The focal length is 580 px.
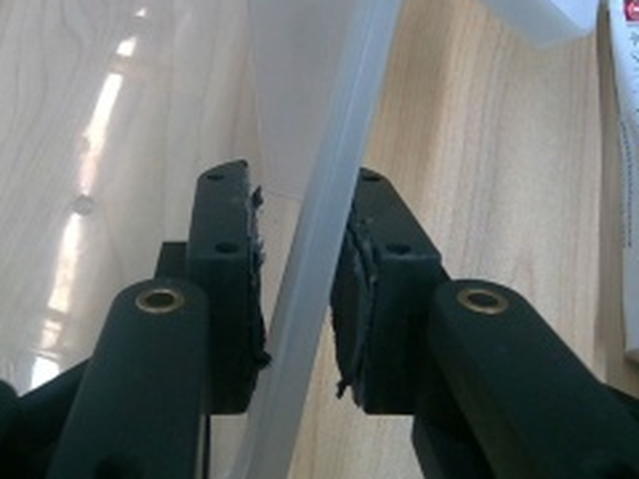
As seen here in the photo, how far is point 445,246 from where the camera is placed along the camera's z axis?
17.5cm

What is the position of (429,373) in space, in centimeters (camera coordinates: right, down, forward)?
(1.5, 1.8, 8.2)

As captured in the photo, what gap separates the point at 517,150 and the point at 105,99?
0.13 metres

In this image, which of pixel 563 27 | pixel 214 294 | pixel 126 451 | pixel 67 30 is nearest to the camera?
pixel 126 451

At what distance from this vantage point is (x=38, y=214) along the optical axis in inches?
6.65

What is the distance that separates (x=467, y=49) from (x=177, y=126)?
9.8 cm

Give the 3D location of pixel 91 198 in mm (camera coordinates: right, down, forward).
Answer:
(-71, -13, 171)

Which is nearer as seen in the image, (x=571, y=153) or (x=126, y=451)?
(x=126, y=451)

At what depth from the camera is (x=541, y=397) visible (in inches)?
2.47

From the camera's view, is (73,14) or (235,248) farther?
(73,14)

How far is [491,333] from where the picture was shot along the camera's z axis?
0.237 ft

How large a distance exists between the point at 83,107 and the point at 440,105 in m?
0.12

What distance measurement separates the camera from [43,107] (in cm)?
17.9

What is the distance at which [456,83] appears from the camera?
19.0 centimetres

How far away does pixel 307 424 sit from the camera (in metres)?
0.16

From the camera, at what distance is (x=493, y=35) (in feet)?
0.64

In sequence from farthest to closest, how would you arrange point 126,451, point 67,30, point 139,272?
point 67,30
point 139,272
point 126,451

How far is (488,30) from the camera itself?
19.6cm

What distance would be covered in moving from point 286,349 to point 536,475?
0.04m

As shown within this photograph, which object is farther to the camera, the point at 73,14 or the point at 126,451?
the point at 73,14

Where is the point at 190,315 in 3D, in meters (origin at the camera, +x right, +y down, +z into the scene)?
(-0.017, 0.010, 0.073)

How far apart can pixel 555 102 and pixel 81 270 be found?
6.11 inches

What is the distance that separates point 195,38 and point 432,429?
0.504 ft
